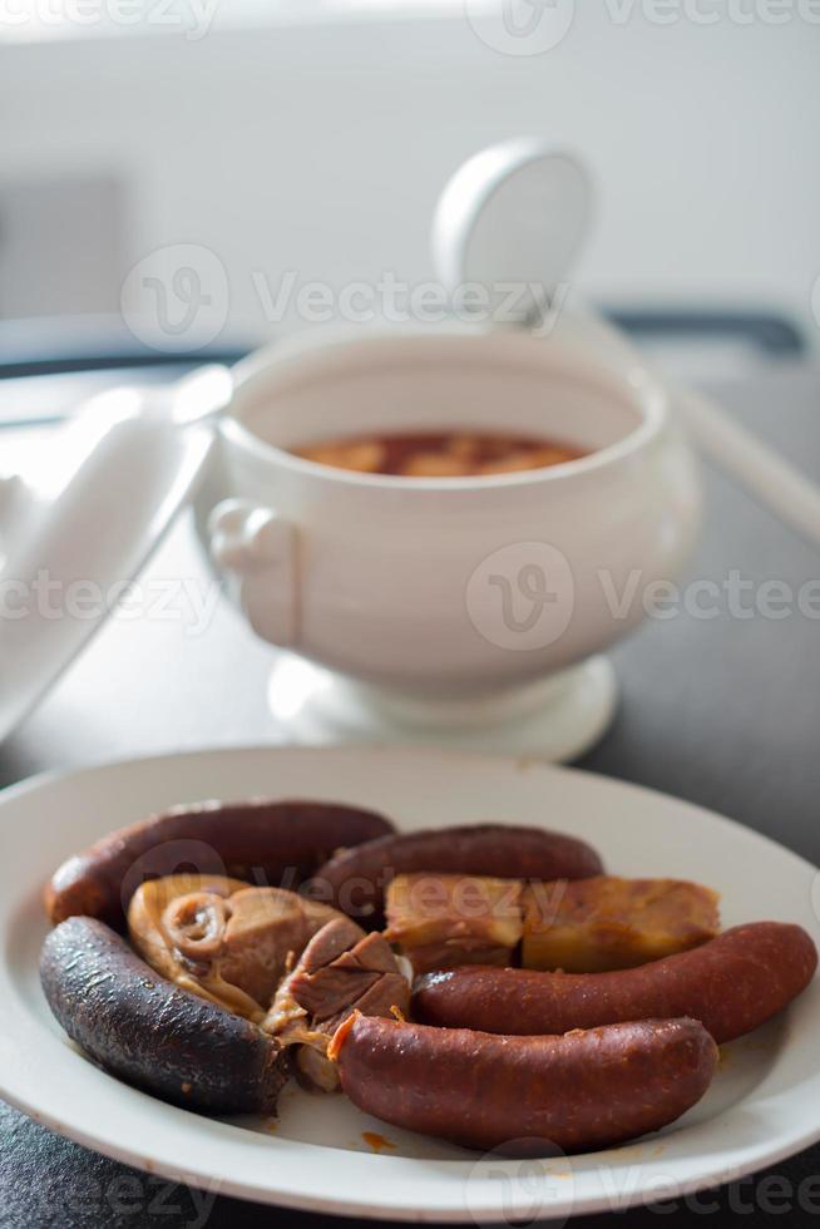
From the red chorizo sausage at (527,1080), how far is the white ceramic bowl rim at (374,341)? roughly 40.4 centimetres
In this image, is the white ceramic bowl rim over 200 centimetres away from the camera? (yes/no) no
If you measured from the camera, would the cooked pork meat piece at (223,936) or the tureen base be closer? the cooked pork meat piece
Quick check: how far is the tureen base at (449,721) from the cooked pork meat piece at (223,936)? roughly 20.9 centimetres
